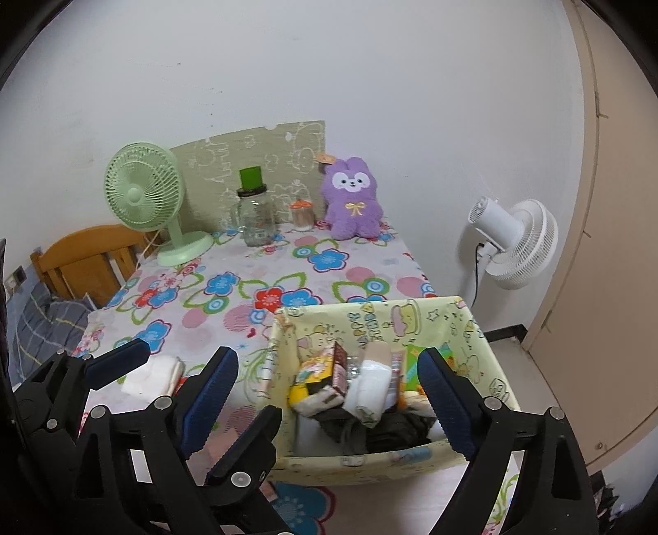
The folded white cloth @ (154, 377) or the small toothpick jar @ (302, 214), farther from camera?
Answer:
the small toothpick jar
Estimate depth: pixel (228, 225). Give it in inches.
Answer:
28.0 in
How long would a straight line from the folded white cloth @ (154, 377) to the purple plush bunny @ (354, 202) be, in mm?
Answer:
523 mm
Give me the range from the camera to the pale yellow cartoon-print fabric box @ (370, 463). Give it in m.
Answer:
0.124 m
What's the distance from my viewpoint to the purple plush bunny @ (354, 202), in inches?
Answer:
22.3 in
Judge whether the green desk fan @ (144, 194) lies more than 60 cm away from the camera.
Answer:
no
